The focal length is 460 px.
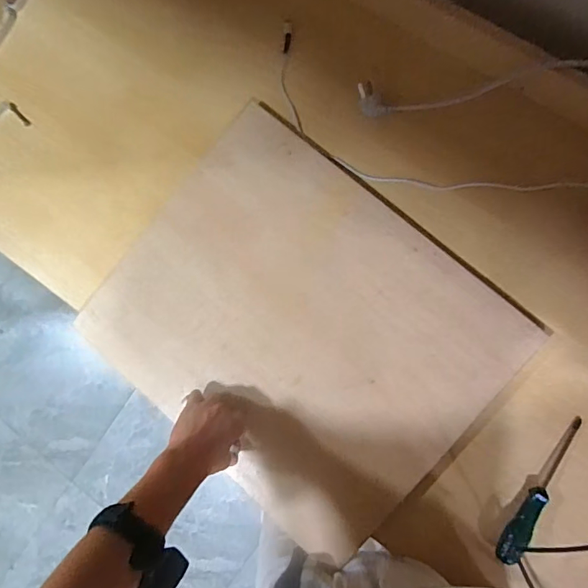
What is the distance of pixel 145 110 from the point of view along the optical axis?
0.692 meters

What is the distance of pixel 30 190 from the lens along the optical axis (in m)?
0.714

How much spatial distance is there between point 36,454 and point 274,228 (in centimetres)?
128.4

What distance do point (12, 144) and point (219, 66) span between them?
0.338 m

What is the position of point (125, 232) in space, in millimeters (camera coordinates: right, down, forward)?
(-239, -83, 667)

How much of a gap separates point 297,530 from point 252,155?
1.640 ft

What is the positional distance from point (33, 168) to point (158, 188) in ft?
0.706

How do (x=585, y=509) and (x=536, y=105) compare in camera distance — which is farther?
(x=536, y=105)

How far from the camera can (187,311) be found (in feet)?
2.049

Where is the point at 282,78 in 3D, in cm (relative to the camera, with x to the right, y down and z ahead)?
(-1.5, -29.3, 66.6)

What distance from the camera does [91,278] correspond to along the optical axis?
0.669 meters

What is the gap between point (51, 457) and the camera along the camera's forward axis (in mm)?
1417

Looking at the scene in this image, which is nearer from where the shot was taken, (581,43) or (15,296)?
(581,43)

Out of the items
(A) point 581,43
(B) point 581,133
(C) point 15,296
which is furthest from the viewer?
(C) point 15,296

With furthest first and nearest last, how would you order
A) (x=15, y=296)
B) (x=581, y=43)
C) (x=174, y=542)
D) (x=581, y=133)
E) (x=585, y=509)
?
(x=15, y=296)
(x=174, y=542)
(x=581, y=43)
(x=581, y=133)
(x=585, y=509)

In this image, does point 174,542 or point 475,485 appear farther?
point 174,542

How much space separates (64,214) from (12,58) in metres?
0.261

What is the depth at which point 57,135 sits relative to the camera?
0.718 meters

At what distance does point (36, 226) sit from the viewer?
27.78 inches

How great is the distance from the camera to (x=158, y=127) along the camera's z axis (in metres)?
0.680

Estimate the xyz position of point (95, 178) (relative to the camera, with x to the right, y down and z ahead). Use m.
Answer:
(-0.287, -0.163, 0.691)

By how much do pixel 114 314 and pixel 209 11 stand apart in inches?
17.98

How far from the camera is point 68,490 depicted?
54.10 inches
